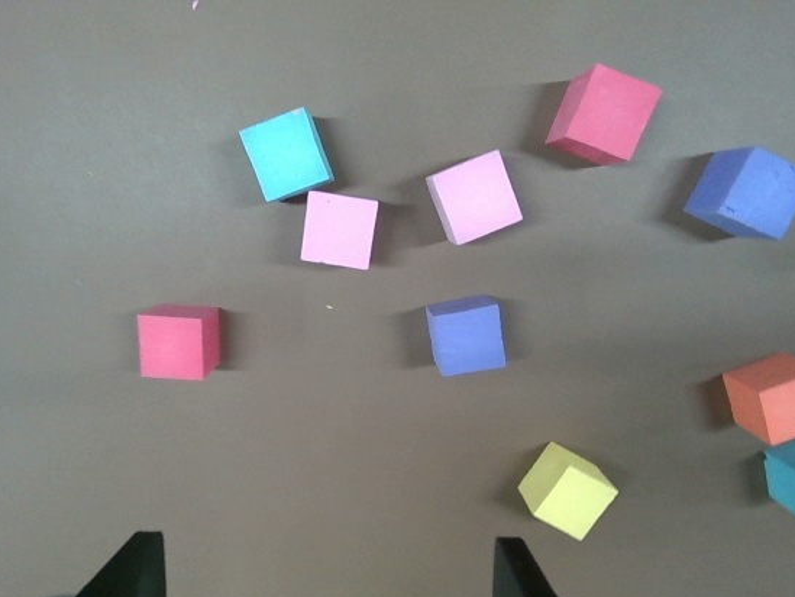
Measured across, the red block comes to 77 mm.
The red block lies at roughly 512 mm from the camera.
